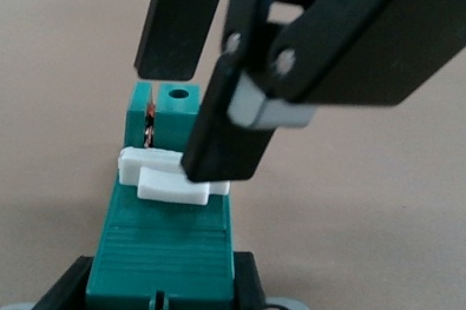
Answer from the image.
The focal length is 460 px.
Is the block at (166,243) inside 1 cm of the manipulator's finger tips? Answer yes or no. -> No.
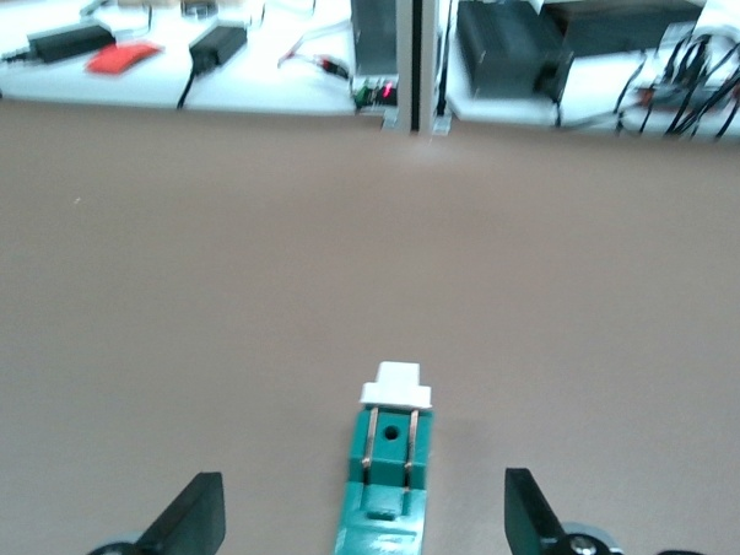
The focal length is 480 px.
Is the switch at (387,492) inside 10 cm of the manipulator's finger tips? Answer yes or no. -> Yes.
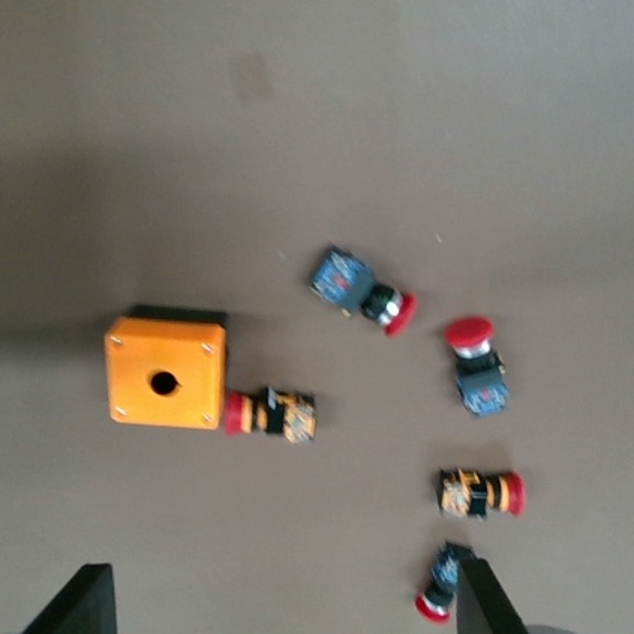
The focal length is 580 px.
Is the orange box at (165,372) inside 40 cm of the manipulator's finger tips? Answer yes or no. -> Yes.
